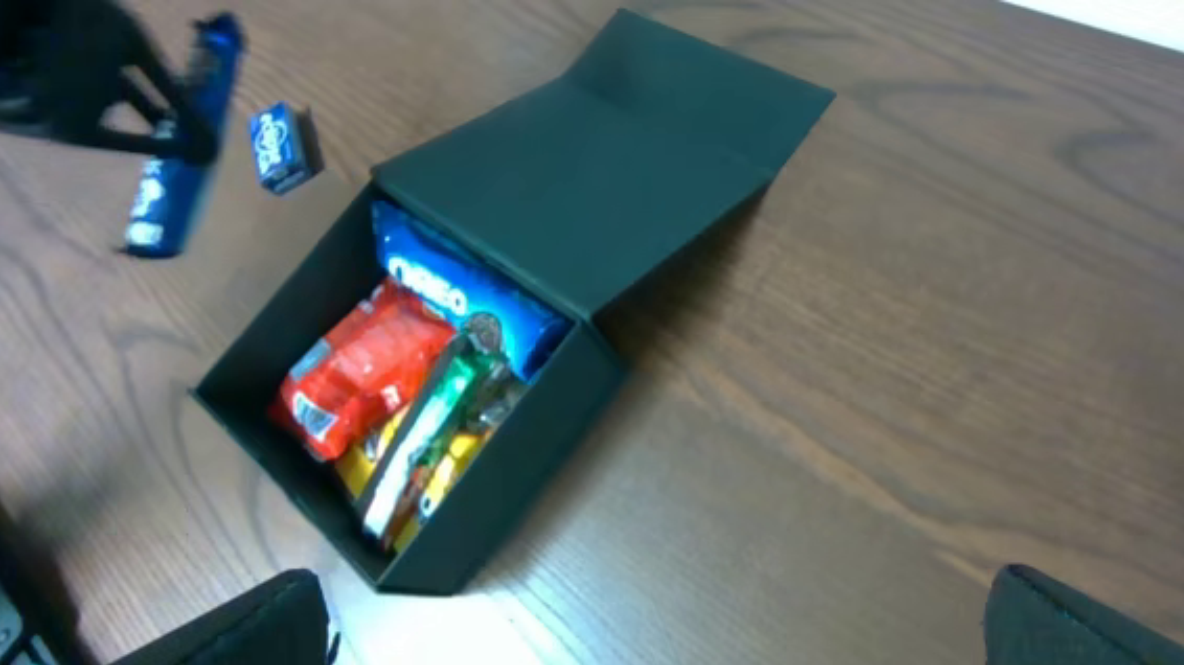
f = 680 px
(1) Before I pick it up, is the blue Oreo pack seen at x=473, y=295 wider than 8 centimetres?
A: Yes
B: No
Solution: B
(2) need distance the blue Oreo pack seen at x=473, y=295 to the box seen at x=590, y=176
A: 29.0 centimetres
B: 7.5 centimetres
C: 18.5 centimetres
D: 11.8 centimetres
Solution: D
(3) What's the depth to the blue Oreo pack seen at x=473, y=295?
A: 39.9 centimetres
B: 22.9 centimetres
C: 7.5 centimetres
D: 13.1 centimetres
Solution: A
